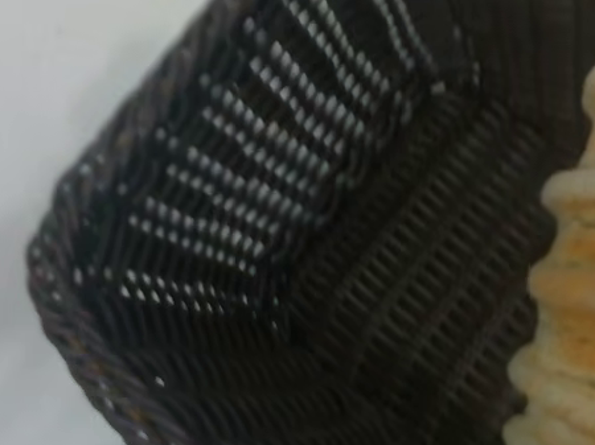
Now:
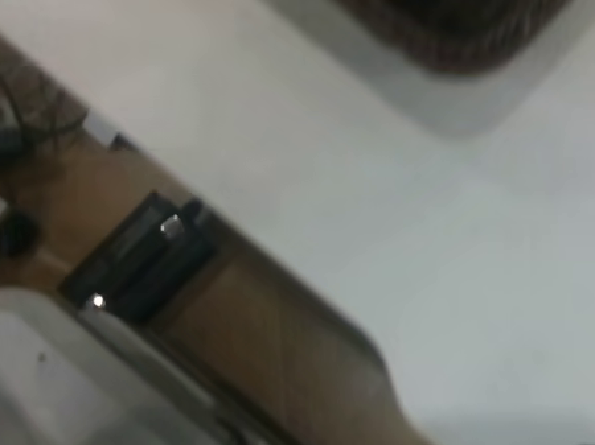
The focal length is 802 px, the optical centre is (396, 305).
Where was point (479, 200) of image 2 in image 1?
out of view
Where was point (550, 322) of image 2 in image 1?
out of view
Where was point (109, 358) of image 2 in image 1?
out of view
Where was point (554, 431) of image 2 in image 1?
out of view
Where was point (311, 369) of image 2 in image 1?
out of view
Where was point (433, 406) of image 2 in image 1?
out of view
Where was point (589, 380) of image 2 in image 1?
out of view
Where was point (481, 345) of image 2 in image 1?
out of view
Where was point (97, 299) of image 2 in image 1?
out of view
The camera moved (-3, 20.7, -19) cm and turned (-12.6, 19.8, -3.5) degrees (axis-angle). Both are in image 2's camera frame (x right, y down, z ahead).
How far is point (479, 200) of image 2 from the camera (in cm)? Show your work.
Same point in image 1: out of view, so can't triangulate
Depth by eye ≈ 45.9 cm
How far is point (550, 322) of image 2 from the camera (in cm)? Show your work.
Same point in image 1: out of view, so can't triangulate
Depth by eye ≈ 44.9 cm
